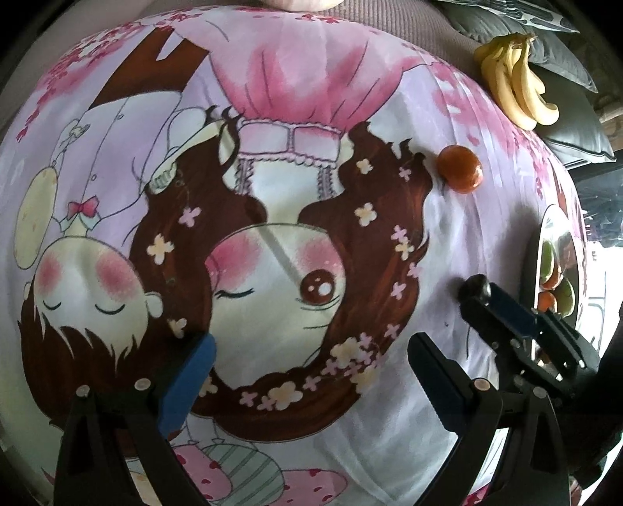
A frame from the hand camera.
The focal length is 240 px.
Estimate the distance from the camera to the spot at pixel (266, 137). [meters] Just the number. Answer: 0.109
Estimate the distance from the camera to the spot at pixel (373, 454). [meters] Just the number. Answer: 0.114
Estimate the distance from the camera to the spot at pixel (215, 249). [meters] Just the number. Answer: 0.102
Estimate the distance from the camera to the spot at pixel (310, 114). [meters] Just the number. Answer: 0.115
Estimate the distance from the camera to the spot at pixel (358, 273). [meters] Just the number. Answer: 0.118
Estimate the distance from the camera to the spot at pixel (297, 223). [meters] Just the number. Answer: 0.112
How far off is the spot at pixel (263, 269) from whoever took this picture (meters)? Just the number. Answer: 0.107
